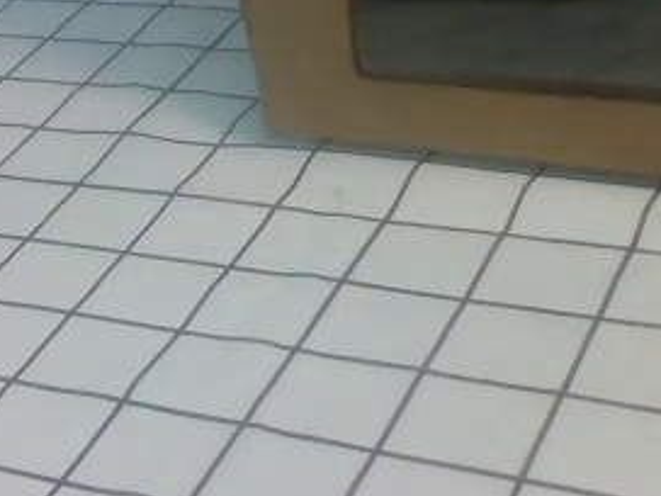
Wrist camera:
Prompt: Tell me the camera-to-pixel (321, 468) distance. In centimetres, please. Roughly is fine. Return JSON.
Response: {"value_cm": 46}

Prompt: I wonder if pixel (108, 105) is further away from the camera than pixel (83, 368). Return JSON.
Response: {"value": true}

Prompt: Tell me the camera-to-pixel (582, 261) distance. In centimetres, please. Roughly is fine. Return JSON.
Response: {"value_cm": 52}

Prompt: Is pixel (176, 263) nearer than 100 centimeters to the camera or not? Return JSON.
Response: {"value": true}

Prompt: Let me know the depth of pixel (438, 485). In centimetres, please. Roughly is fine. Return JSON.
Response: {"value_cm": 44}

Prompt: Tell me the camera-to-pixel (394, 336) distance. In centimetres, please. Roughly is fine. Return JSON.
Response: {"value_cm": 51}

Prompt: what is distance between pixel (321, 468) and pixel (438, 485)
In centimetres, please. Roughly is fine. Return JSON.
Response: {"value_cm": 4}

